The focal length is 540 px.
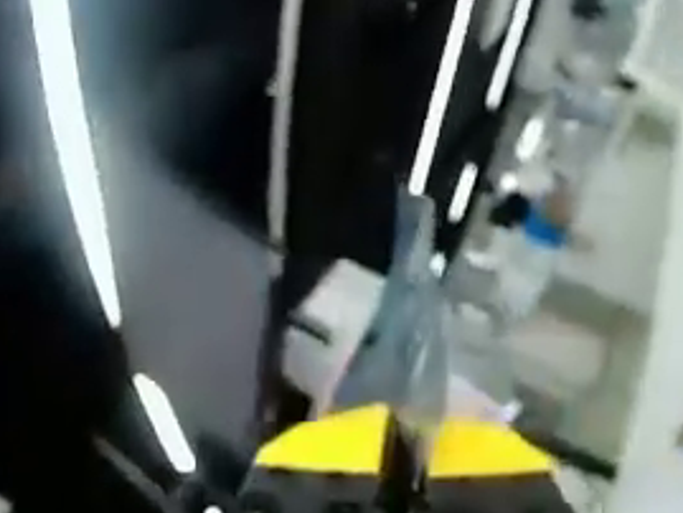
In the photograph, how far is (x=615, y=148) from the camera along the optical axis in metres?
2.38

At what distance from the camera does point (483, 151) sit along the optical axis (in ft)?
15.86

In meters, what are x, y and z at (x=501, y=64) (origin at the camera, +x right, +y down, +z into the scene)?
(1.434, -1.702, 4.481)

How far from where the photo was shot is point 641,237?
8.158 feet

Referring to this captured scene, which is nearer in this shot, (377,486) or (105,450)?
(377,486)

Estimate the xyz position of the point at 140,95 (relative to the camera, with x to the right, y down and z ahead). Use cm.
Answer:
(-98.5, -74.2, 240.6)

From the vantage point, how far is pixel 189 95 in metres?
2.63

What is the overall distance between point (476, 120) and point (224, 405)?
4.41 meters

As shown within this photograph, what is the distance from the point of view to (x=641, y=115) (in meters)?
2.26

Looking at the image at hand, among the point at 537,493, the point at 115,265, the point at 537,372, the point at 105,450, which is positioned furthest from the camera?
the point at 537,372

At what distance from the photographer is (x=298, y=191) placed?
12.929 feet

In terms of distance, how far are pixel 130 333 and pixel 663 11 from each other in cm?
179.8

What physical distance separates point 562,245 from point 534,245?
23.0 centimetres

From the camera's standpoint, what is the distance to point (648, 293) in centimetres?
261.7

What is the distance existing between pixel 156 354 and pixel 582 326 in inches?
120.22

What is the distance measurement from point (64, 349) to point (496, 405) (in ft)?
8.31

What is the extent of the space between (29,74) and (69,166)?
400 millimetres

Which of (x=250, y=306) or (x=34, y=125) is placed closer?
(x=250, y=306)

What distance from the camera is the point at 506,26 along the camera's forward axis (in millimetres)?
4375

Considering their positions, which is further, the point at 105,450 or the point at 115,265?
the point at 105,450

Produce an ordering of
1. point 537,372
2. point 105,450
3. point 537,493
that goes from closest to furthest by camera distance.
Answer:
point 537,493
point 105,450
point 537,372

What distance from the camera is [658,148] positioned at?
2268mm

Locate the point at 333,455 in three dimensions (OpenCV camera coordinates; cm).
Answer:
(-0.2, 3.5, 9.1)
